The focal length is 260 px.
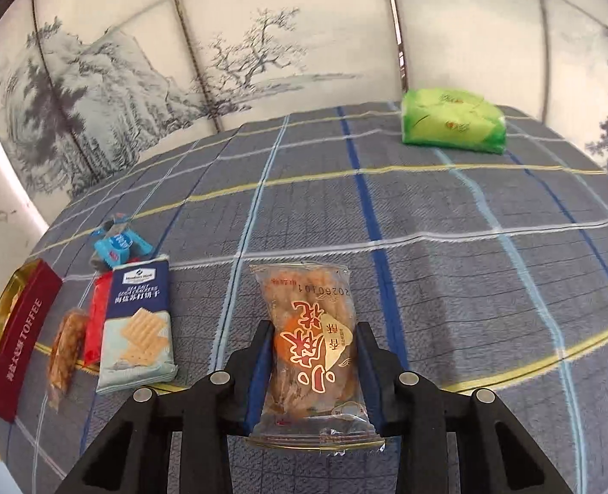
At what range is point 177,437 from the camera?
0.099 m

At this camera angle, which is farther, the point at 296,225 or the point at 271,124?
the point at 271,124

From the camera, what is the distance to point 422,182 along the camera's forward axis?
0.229m

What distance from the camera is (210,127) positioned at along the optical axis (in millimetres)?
635

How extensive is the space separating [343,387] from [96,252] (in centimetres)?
28.4

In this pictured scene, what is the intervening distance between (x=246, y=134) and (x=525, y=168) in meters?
0.446

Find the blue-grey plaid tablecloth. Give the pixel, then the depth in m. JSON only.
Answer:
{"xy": [483, 269], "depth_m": 0.145}

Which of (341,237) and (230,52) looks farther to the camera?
(230,52)

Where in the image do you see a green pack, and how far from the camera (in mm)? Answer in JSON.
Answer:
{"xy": [453, 122], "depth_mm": 246}

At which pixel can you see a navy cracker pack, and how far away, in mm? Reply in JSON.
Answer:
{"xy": [138, 321], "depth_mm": 151}

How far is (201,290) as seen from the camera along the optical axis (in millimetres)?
187

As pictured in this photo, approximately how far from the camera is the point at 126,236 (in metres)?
0.227

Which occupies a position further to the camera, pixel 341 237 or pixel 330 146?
pixel 330 146

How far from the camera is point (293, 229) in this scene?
0.705ft

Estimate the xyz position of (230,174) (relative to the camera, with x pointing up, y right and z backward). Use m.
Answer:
(0.096, -0.097, -0.328)

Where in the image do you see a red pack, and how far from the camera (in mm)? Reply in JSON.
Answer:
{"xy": [98, 321], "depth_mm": 168}

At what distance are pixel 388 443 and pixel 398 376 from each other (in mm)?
50

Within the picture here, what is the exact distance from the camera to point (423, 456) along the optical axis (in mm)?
42

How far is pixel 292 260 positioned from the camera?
189mm

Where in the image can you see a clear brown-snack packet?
[66,351]

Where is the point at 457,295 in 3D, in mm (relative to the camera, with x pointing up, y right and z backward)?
(-28, 92, -137)

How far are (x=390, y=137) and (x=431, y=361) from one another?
0.963ft
